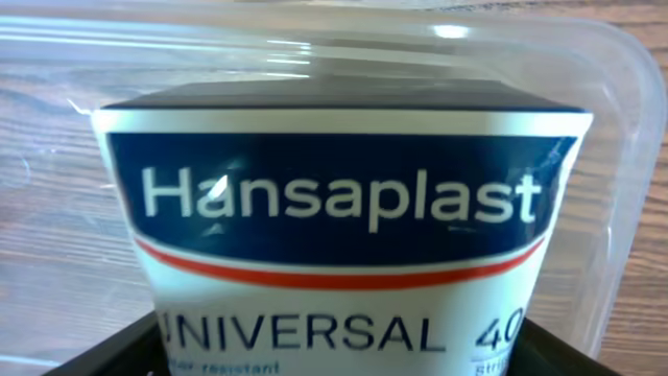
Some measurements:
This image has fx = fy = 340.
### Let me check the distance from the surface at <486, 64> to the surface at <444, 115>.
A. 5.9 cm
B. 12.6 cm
B

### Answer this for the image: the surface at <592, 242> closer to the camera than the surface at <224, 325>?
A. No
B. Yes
A

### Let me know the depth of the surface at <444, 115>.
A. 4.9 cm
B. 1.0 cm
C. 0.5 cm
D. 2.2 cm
A

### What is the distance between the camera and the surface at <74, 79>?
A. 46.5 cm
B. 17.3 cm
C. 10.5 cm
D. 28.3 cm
B

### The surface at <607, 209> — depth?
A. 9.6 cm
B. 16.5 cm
B

